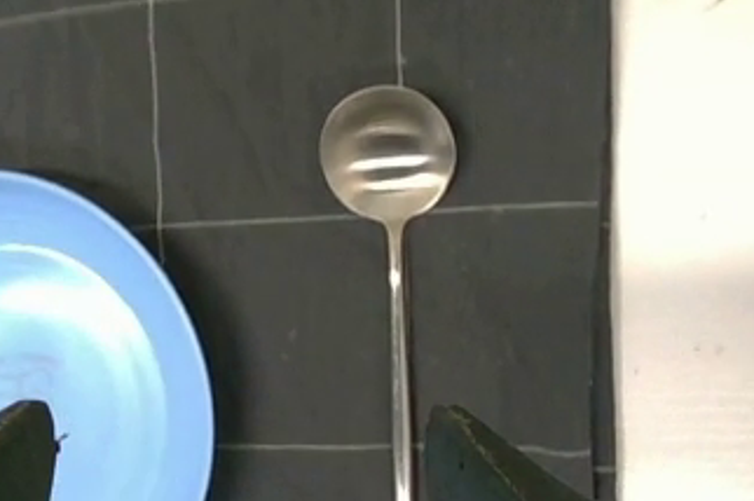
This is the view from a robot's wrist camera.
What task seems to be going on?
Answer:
Probably picking up the spoon
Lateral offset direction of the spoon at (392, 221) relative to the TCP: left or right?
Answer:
right
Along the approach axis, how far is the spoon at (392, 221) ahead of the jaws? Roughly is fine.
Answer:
7 in
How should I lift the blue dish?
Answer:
Grip its rim, keep it level
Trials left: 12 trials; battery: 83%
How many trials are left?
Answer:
There are 12 trials left.
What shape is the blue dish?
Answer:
Round
